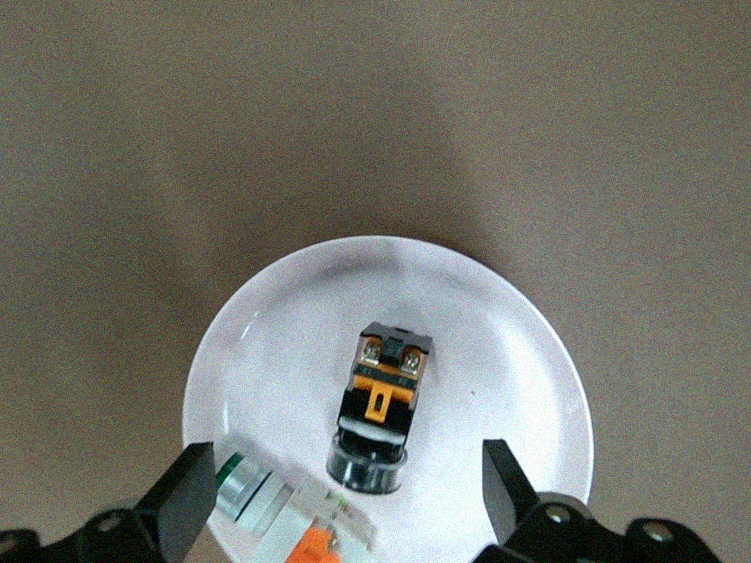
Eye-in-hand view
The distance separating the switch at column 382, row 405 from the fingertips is 0.9 inches.
